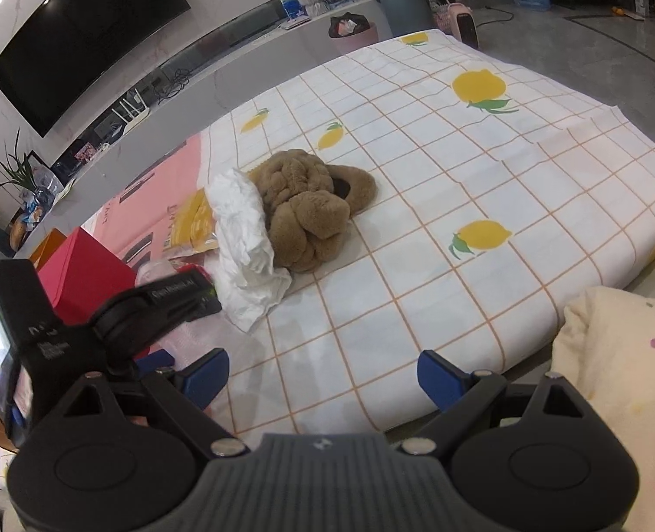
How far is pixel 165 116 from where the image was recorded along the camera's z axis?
1.448 meters

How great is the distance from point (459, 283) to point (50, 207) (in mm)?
2421

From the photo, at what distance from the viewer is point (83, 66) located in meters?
1.150

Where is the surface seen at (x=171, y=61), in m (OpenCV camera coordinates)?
(-0.885, -1.183, 1.442)

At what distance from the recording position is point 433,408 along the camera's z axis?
0.631 feet

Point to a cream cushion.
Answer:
(625,374)

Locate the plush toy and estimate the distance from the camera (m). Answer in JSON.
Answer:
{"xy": [313, 200], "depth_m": 0.240}

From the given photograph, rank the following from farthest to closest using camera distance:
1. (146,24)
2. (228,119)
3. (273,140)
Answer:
(146,24)
(228,119)
(273,140)

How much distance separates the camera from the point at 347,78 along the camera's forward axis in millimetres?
458

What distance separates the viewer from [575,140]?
237 millimetres

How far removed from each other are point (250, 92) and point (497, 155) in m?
1.597

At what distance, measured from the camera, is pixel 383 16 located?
1310 mm

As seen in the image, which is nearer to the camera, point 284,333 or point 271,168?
point 284,333

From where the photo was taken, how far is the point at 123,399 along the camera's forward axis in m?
0.069

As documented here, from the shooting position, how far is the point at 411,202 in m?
0.271

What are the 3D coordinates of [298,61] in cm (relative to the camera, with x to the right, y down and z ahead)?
(-14.8, -106.7, 145.5)

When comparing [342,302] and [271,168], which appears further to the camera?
[271,168]

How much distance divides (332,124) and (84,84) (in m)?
1.813

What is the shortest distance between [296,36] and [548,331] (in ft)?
5.587
